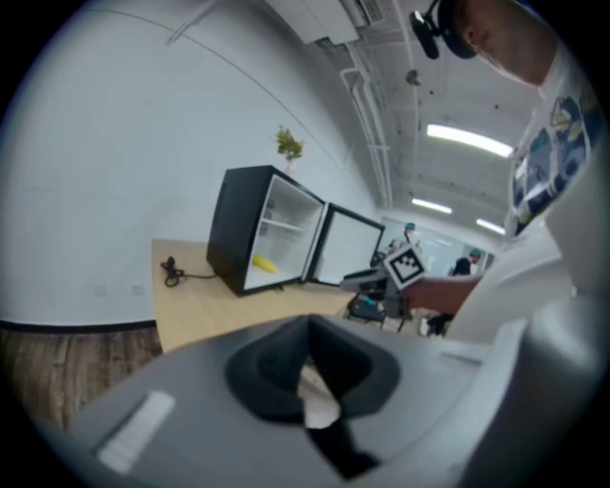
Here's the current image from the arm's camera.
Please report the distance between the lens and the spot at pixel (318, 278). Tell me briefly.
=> From where the picture was taken, the spot at pixel (318, 278) is about 75.3cm away.
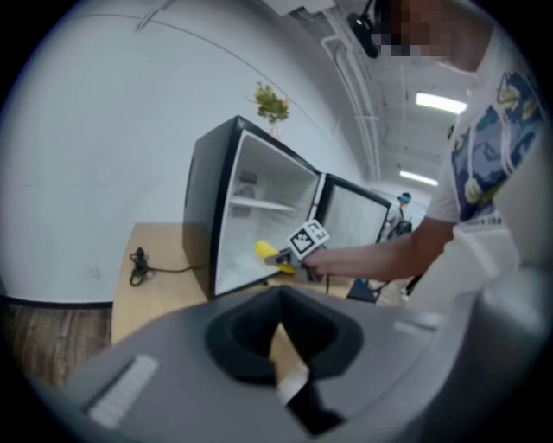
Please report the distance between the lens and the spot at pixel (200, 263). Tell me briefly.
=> From where the picture was taken, the spot at pixel (200, 263) is about 32.9cm away.
